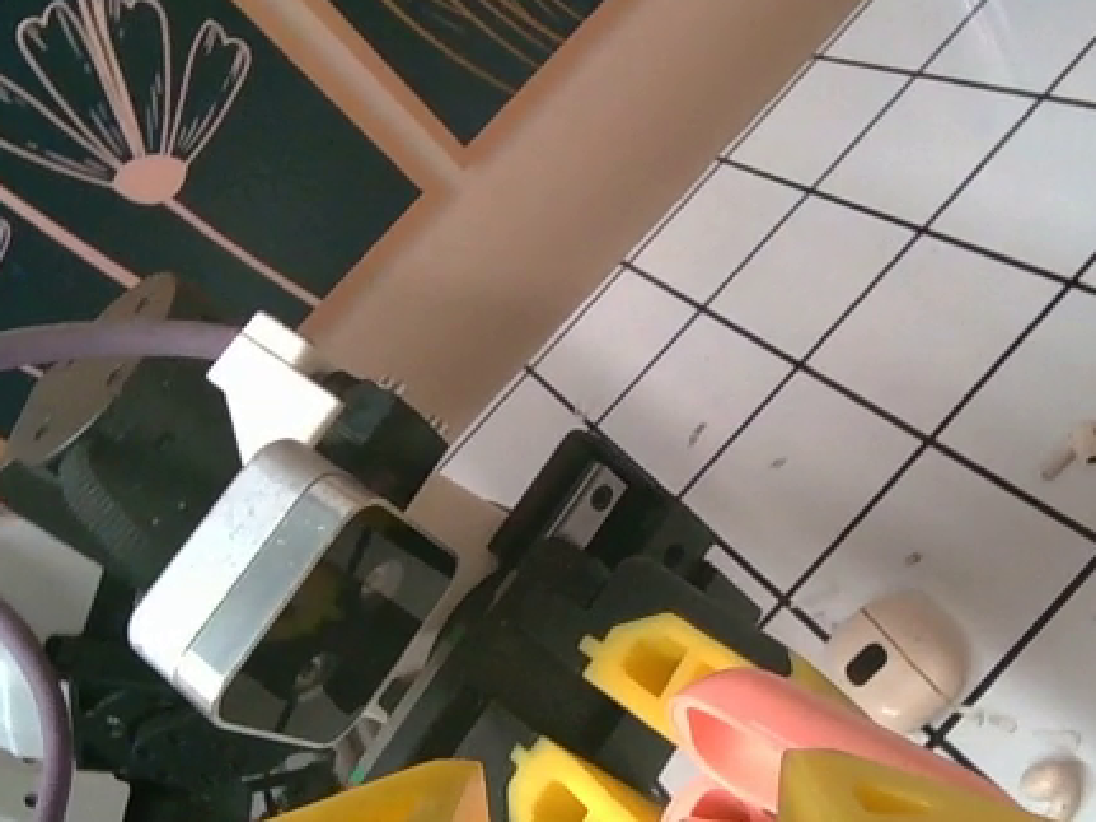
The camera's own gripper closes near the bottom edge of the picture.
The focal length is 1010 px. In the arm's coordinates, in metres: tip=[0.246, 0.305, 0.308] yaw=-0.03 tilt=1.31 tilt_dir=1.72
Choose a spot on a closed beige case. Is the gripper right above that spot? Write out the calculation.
Closed beige case: at (893, 662)
Spot straight below the gripper: below the image
Offset right in the image ≈ -0.051 m
Offset up in the image ≈ 0.177 m
Image right, in the arm's axes = (cos(yaw), sin(yaw)) = (cos(-0.03), sin(-0.03)) = (1.000, -0.030)
Image up, in the arm's axes = (-sin(yaw), cos(yaw)) = (0.030, 1.000)
Move = offset right × image right + offset up × image up = -0.051 × (1.000, -0.030) + 0.177 × (0.030, 1.000) = (-0.046, 0.179) m
Target = tip + move = (0.246, 0.305) + (-0.046, 0.179) = (0.200, 0.484) m
Distance to move = √((-0.046)² + 0.179²) = 0.185 m
Lined up (within 0.02 m)? 0.185 ≥ 0.02, so no
